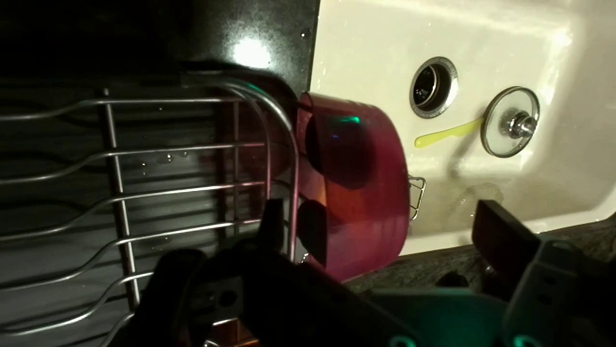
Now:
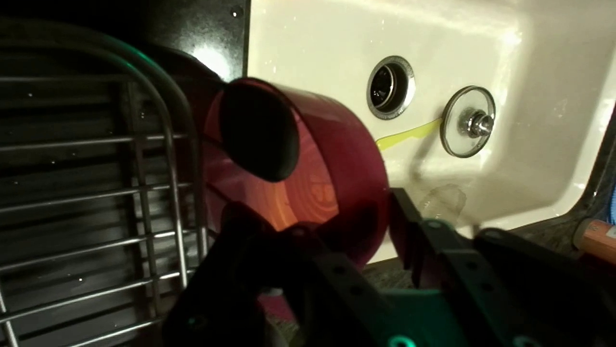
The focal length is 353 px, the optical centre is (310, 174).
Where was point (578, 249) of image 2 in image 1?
on the gripper
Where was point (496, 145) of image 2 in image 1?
[538, 146]
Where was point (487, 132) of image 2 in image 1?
[529, 133]
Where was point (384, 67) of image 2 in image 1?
[428, 67]
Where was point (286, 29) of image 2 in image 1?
[337, 33]
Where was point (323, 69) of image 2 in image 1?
[369, 70]
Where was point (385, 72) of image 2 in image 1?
[429, 71]
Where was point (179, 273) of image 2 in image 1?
hidden
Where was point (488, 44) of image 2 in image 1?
[536, 44]
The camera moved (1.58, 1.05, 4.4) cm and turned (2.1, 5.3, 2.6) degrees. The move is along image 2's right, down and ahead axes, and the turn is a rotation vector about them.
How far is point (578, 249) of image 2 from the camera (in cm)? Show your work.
Same point in image 1: it moves with the camera, so can't triangulate
Depth: about 11.2 cm
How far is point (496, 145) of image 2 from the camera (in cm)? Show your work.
Same point in image 1: (538, 146)
Lens distortion: small
With the camera's turn undone = (538, 146) rotated by (-2.1, -5.3, -2.6) degrees = (493, 151)
Disparity in y = 151 - 145 = 6 px, too small to triangulate
Depth: about 79.3 cm
